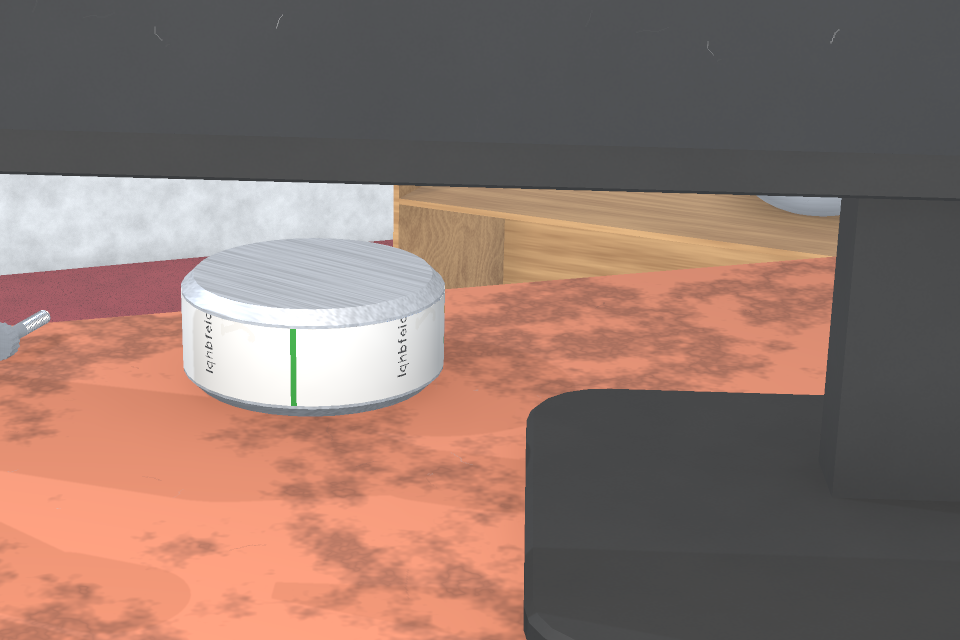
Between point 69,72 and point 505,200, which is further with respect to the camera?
point 505,200

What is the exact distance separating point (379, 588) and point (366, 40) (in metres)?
0.136

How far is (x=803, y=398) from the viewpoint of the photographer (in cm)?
56.8

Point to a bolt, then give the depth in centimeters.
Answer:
(19,332), 62.0 centimeters

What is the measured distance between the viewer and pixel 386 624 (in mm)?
446

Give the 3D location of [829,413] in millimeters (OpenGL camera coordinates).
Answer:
(96, -26, -506)

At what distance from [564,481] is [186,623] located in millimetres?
115

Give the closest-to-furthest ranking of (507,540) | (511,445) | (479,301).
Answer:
1. (507,540)
2. (511,445)
3. (479,301)

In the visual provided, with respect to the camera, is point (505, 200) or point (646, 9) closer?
point (646, 9)

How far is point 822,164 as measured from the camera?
459 millimetres

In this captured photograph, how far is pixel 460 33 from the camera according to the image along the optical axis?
451mm

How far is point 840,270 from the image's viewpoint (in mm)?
495

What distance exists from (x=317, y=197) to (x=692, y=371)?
3.350 metres

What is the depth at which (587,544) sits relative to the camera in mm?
468

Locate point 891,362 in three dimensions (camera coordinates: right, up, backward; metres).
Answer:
(0.108, -0.011, -0.485)

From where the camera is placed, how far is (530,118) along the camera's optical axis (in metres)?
0.457

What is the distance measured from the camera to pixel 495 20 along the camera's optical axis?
44.9 centimetres

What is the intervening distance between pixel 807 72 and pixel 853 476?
0.373 feet
